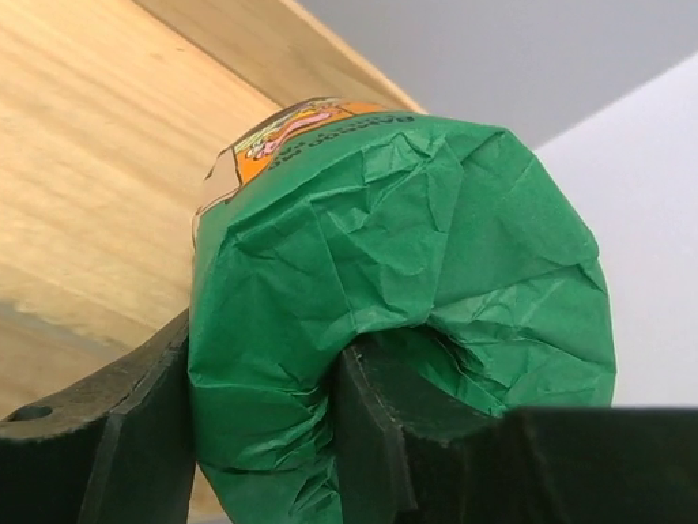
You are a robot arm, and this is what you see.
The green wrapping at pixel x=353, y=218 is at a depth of 4 inches.
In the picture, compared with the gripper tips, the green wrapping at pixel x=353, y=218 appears higher.
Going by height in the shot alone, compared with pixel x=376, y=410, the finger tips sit higher.
